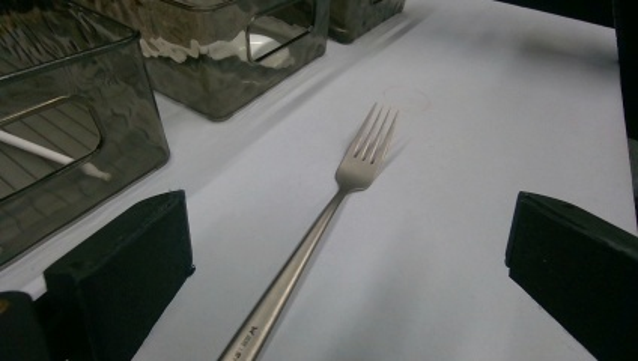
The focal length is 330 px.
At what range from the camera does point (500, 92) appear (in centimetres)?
29.9

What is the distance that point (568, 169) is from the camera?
0.234 meters

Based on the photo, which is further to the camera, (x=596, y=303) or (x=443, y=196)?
(x=443, y=196)

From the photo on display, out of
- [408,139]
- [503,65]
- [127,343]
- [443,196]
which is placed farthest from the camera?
[503,65]

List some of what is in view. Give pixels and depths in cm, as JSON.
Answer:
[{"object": "fork", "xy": [331, 209], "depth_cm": 18.4}]

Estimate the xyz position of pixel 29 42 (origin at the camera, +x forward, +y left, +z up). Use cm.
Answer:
(23.3, 20.8, 9.9)

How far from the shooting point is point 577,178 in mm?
228

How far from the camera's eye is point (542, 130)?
0.264 meters

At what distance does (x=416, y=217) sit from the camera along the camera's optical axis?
19.1 centimetres

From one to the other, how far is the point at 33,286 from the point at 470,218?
223 mm

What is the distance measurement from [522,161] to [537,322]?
12.3 centimetres

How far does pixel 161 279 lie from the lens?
7.4 cm

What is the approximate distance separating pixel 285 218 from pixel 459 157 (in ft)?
0.441

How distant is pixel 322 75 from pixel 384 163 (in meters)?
0.115

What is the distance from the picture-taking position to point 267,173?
204mm

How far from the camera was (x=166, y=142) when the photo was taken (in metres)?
0.197

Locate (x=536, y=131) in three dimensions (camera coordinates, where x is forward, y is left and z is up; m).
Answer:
(0.263, -0.176, 0.040)

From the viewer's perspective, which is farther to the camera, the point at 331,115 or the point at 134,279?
the point at 331,115
